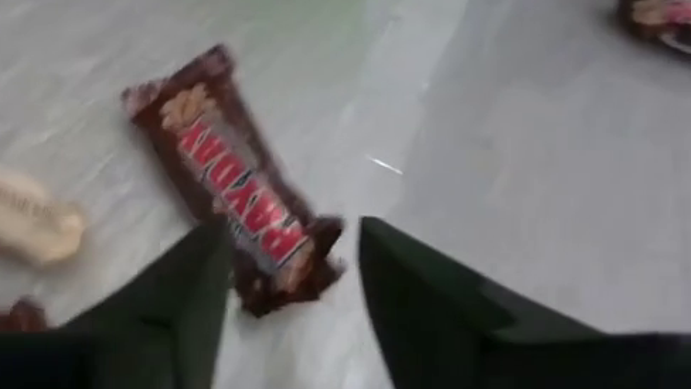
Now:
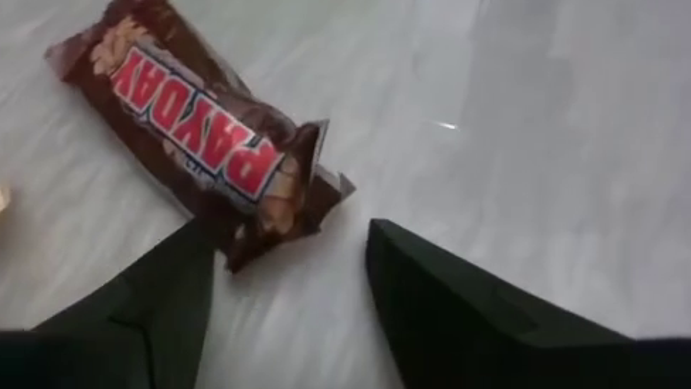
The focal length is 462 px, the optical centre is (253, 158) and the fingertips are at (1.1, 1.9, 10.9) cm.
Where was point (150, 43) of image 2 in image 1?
[218, 116]
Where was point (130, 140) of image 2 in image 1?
[184, 190]
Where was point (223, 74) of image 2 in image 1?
[273, 163]
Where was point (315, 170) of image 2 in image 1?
[327, 257]
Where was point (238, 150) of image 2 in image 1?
[274, 227]
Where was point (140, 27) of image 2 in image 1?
[211, 99]
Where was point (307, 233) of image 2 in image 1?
[310, 299]
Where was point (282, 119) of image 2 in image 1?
[309, 209]
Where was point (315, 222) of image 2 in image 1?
[317, 290]
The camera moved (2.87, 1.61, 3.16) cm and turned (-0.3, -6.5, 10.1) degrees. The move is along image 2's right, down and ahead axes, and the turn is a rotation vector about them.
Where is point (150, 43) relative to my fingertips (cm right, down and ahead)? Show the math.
Match in image 1: (218, 116)
Lens distortion: small
Corrected for the turn = (218, 116) rotated by (0.3, 6.5, -10.1) degrees = (263, 116)
Disparity in x = 263 − 150 = 113 px
Pixels from centre = 263 − 253 = 10 px
Depth = (focal length × move right − pixels from centre × move ahead) / disparity = (462 × 2.87 − 10 × 3.16) / 113 = (1325.94 − 31.6) / 113 = 1294.34 / 113 = 11.5 cm
Right of the camera = (x − centre x) × depth / focal length = (150 − 253) × 11.5 / 462 = -2.6 cm
Down from the camera = (y − centre y) × depth / focal length = (43 − 158) × 11.5 / 462 = -2.9 cm
Offset = (right, down, depth) − fingertips = (-2.6, -2.9, 11.5) − (1.1, 1.9, 10.9) = (-3.7, -4.8, 0.6) cm
Between the fingers? no
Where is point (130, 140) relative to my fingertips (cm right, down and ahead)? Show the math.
Match in image 1: (184, 190)
Lens distortion: small
Corrected for the turn = (184, 190) rotated by (0.3, 6.5, -10.1) degrees = (243, 194)
Disparity in x = 243 − 130 = 113 px
Pixels from centre = 243 − 253 = -10 px
Depth = (focal length × move right − pixels from centre × move ahead) / disparity = (462 × 2.87 − (-10) × 3.16) / 113 = (1325.94 − (-31.6)) / 113 = 1357.54 / 113 = 12.0 cm
Right of the camera = (x − centre x) × depth / focal length = (130 − 253) × 12.0 / 462 = -3.2 cm
Down from the camera = (y − centre y) × depth / focal length = (140 − 158) × 12.0 / 462 = -0.5 cm
Offset = (right, down, depth) − fingertips = (-3.2, -0.5, 12.0) − (1.1, 1.9, 10.9) = (-4.3, -2.4, 1.1) cm
Between the fingers? no
